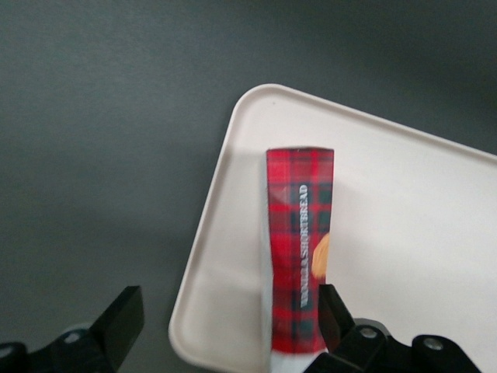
Camera view: the tray at pixel x=413, y=250 left or right of the gripper? -> Right
how much further forward from the fingertips to the tray at pixel x=413, y=250 -> 118 mm
